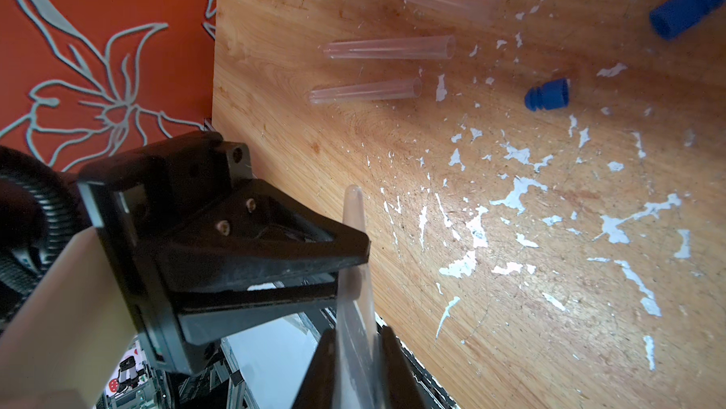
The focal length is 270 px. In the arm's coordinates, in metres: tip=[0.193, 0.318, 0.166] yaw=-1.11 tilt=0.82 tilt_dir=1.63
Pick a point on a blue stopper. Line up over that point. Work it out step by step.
Blue stopper: at (550, 97)
Spot straight below the gripper: (502, 235)
Error right in the image ≈ 0.023 m
Error up in the image ≈ 0.090 m
Image right, in the arm's axes = (cos(yaw), sin(yaw)) = (cos(-1.11), sin(-1.11)) = (0.445, -0.896)
Image up, in the arm's axes = (-sin(yaw), cos(yaw)) = (0.896, 0.445)
Move = error right × image right + error up × image up = 0.023 × (0.445, -0.896) + 0.090 × (0.896, 0.445) = (0.091, 0.019) m
Target = tip + move = (0.193, 0.318) + (0.091, 0.019) = (0.284, 0.337) m
Length of the move = √(0.091² + 0.019²) = 0.093 m
Lined up already (within 0.02 m)? 0.093 ≥ 0.02, so no
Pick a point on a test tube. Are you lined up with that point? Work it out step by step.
Test tube: at (475, 5)
Spot straight below the gripper: (502, 235)
Error right in the image ≈ -0.031 m
Error up in the image ≈ 0.155 m
Image right, in the arm's axes = (cos(yaw), sin(yaw)) = (cos(-1.11), sin(-1.11)) = (0.445, -0.896)
Image up, in the arm's axes = (-sin(yaw), cos(yaw)) = (0.896, 0.445)
Move = error right × image right + error up × image up = -0.031 × (0.445, -0.896) + 0.155 × (0.896, 0.445) = (0.125, 0.097) m
Target = tip + move = (0.193, 0.318) + (0.125, 0.097) = (0.318, 0.415) m
Length of the move = √(0.125² + 0.097²) = 0.158 m
Lined up (within 0.02 m)? 0.158 ≥ 0.02, so no
